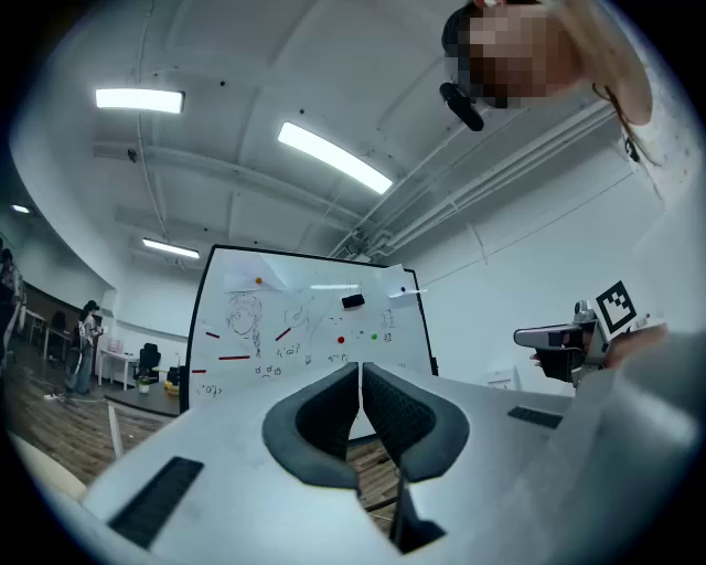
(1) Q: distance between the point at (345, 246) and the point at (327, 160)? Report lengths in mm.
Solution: My estimate is 1700 mm.
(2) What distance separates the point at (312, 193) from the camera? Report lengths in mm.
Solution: Close to 2456 mm.
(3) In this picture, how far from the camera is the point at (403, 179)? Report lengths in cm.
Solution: Roughly 177.8 cm.
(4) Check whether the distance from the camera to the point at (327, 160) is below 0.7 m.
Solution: No
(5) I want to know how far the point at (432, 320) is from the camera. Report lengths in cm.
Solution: The point at (432, 320) sits about 243.2 cm away.
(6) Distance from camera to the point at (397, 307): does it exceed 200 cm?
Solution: No
